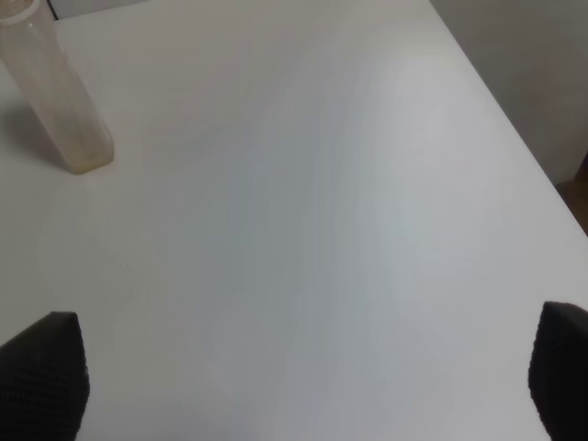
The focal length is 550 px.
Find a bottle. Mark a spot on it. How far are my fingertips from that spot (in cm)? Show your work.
Where the fingertips would meet: at (313, 366), depth ≈ 12.0 cm
Bottle: at (58, 96), depth ≈ 43.1 cm
Ahead = object depth - fingertip depth = 43.1 - 12.0 = 31.1 cm
Right of the fingertips ≈ -18.5 cm
Down from the fingertips ≈ -12.9 cm
Straight-line distance = sqrt(ahead^2 + right^2 + down^2) = sqrt(31.1^2 + (-18.5)^2 + (-12.9)^2) = 38.4 cm
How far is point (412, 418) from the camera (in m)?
0.329
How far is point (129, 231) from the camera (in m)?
0.437
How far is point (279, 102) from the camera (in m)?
0.519
